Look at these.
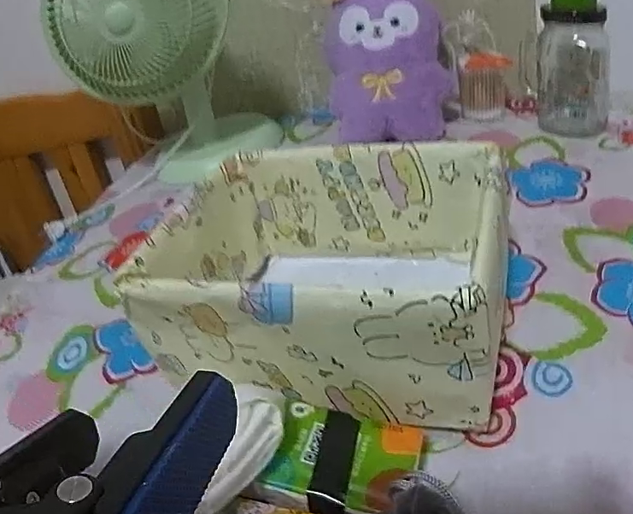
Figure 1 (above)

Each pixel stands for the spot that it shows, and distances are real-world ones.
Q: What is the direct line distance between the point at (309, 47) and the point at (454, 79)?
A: 21.2 centimetres
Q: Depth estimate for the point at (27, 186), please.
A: 91.3 centimetres
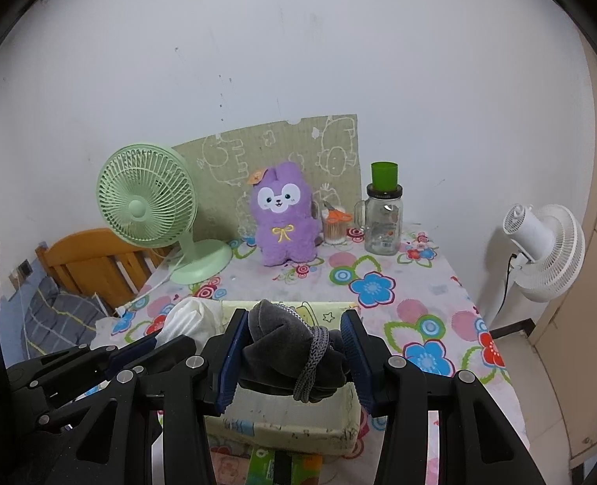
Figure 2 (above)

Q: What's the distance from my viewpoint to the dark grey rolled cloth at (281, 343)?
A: 8.9 centimetres
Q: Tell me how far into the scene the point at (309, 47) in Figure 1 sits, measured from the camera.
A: 67.4 centimetres
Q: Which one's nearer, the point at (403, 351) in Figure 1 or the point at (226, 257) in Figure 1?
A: The point at (403, 351) in Figure 1
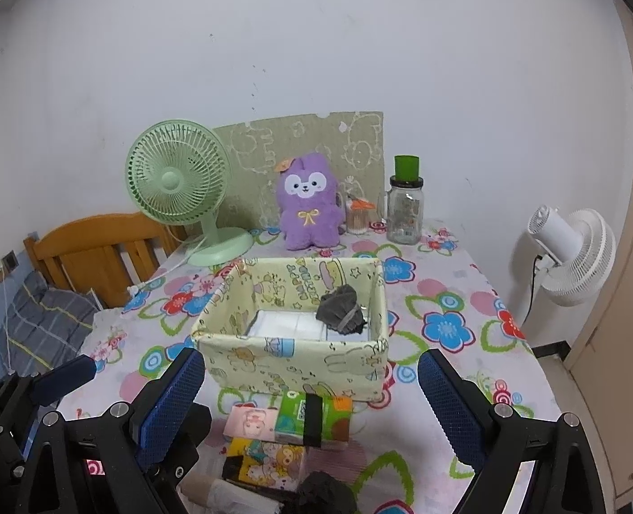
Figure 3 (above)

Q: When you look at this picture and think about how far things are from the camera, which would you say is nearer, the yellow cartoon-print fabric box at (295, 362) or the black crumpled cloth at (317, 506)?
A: The black crumpled cloth
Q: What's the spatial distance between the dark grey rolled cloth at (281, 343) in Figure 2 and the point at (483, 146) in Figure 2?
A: 69.9 centimetres
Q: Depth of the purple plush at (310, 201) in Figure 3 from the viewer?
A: 57.8 centimetres
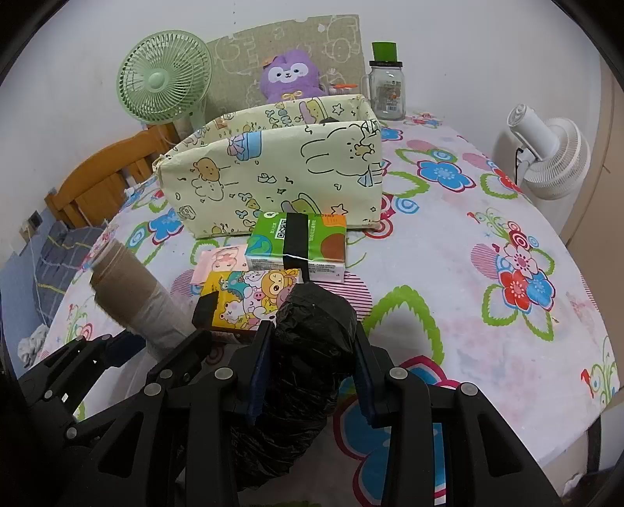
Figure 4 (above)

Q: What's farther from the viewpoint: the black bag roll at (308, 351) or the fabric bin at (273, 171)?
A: The fabric bin
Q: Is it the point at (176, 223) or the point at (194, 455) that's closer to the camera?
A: The point at (194, 455)
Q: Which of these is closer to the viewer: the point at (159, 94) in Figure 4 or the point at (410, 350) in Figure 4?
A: The point at (410, 350) in Figure 4
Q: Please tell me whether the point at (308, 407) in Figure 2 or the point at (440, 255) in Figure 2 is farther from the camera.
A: The point at (440, 255) in Figure 2
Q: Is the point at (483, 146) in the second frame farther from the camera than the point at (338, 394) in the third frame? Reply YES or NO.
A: YES
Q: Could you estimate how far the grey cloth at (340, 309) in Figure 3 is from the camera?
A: 34.3 centimetres
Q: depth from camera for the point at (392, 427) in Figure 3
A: 24.3 centimetres
